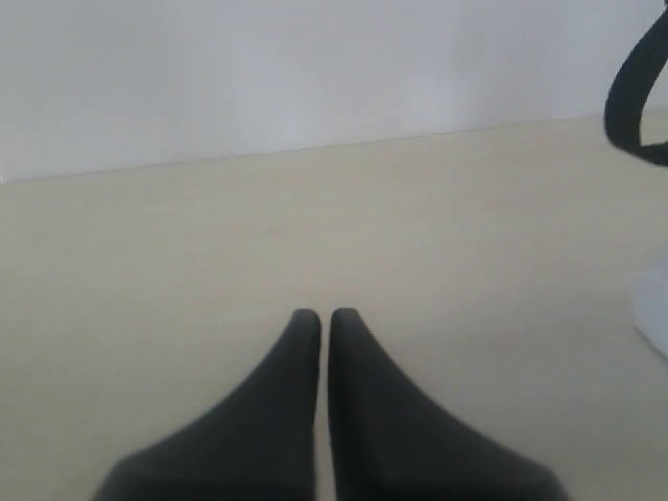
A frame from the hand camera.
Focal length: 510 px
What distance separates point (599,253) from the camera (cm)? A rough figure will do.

43 centimeters.

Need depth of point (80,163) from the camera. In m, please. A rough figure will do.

0.69 meters.

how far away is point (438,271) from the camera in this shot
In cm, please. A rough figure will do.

44 centimeters.

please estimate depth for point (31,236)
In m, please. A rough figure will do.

0.60 meters.

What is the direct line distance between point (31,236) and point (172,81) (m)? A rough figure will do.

0.24 meters.

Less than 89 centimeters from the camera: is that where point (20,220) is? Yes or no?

Yes.

